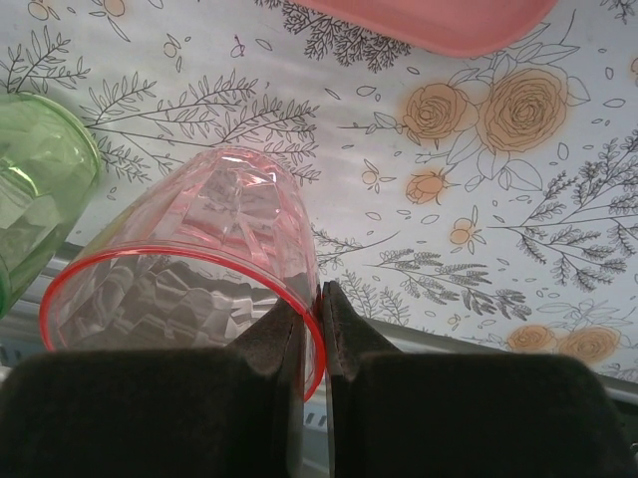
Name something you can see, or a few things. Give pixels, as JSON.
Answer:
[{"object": "pink glass", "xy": [199, 259]}]

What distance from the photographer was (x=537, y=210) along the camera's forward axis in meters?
0.210

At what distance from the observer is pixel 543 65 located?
16.9cm

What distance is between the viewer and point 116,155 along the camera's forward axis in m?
0.203

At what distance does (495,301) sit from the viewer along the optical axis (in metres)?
0.247

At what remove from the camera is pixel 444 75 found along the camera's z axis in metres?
0.174

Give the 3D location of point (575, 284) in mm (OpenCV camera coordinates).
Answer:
(155, 29, 237)

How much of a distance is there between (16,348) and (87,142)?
0.657ft

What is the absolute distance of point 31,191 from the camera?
0.149m

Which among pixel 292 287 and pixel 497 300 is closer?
pixel 292 287

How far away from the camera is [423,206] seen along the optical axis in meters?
0.212

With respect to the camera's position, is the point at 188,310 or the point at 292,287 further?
the point at 188,310

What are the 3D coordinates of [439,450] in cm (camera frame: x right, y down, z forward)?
(0.9, 1.6, 2.9)

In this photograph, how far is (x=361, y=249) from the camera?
0.229m

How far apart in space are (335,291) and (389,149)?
9.5 centimetres

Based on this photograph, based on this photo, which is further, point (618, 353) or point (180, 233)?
point (618, 353)

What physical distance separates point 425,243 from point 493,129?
0.071 m

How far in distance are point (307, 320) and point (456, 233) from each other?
141mm
